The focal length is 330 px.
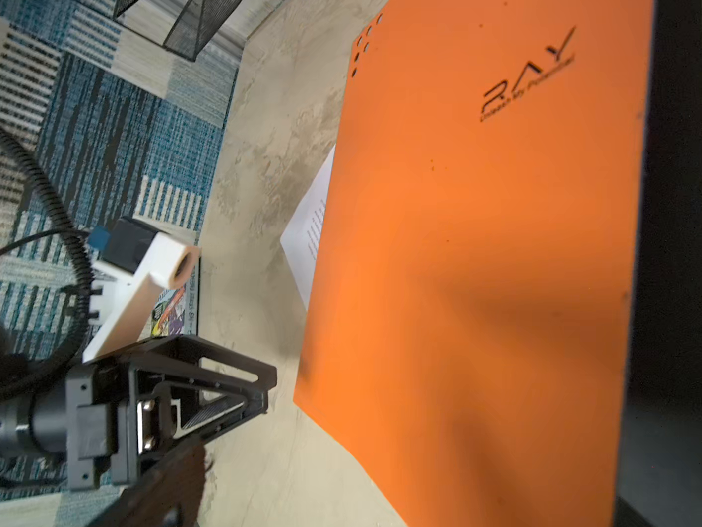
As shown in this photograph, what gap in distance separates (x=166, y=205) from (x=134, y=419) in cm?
55.9

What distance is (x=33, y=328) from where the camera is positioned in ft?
1.868

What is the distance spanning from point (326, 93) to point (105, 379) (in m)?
0.324

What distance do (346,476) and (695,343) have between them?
219 millimetres

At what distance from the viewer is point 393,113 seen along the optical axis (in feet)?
0.687

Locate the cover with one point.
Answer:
[490, 285]

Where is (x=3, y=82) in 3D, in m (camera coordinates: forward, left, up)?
(0.537, 0.520, 0.254)

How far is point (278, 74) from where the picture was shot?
51.0cm

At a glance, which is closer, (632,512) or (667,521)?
(632,512)

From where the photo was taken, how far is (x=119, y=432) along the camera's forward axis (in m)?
0.202

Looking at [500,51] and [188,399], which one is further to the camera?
[188,399]

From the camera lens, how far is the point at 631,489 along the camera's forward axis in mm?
125

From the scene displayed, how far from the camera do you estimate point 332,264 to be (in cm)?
25.6

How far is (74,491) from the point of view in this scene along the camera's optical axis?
19.5 cm

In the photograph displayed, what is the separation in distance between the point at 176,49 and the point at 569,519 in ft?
2.302

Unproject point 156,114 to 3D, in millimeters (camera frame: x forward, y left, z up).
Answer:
(657, 364, 261)

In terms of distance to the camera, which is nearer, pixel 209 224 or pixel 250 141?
pixel 250 141

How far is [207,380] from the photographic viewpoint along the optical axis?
0.222 meters
